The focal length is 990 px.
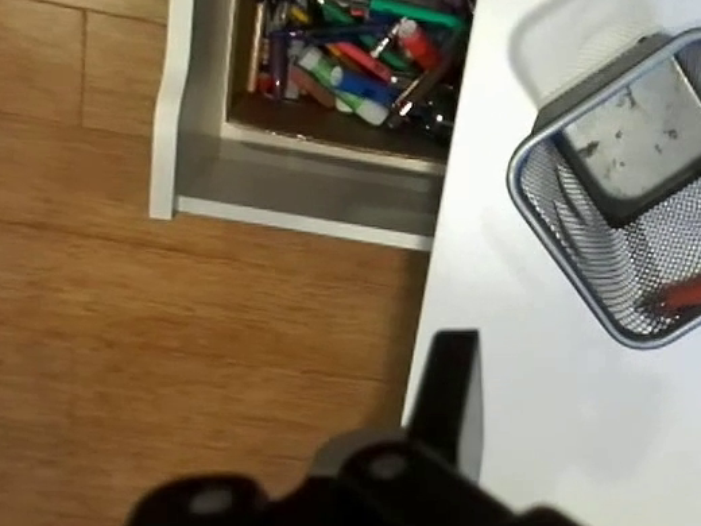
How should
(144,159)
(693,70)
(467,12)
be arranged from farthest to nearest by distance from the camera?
1. (144,159)
2. (467,12)
3. (693,70)

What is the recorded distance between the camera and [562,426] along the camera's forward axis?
516 mm

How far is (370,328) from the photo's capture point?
1357 millimetres

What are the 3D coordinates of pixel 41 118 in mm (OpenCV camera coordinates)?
(-367, -178, 1317)

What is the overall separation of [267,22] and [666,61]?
441mm

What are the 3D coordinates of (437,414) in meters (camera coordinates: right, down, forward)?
(0.011, 0.020, 0.130)

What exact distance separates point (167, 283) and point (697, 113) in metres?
1.010

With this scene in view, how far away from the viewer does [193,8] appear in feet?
2.532

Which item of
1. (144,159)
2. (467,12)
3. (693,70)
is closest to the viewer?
(693,70)

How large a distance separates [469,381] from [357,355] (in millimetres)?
1239

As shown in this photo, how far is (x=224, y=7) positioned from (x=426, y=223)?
22.6 cm

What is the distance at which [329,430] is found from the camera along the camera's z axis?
4.663ft

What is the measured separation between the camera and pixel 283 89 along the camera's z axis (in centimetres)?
84.2

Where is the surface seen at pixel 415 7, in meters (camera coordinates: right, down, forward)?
(0.053, -0.204, 0.796)

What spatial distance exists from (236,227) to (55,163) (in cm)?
22.9

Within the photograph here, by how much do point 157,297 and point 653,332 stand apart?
0.996 metres

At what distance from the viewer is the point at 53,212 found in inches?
53.49

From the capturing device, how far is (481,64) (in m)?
0.457

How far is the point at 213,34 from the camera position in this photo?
2.621 ft

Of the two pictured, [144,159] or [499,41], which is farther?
[144,159]

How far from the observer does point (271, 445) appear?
1438mm

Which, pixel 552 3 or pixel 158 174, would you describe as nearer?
pixel 552 3
